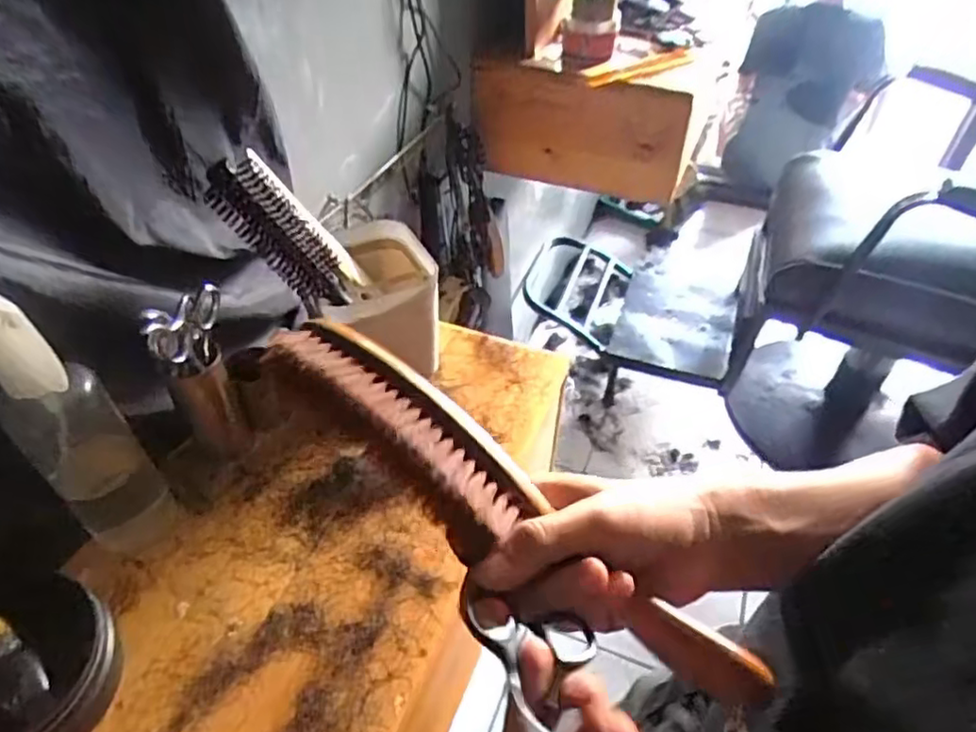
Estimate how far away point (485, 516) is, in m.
0.270
